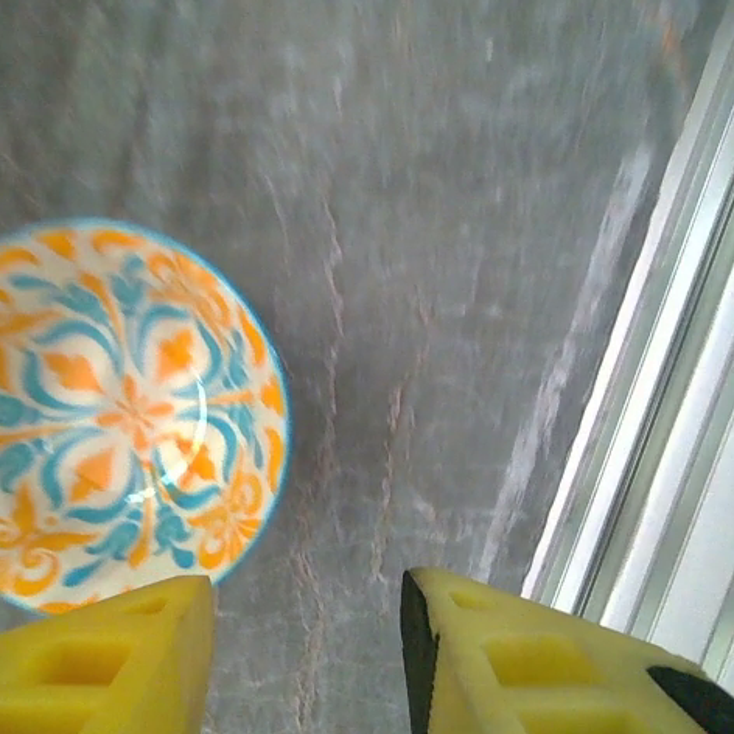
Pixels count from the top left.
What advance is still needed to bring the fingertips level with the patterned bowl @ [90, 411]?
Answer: About 12.8 cm
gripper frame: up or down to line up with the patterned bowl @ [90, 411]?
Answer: Down
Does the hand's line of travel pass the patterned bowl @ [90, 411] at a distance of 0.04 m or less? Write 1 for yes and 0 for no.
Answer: 0
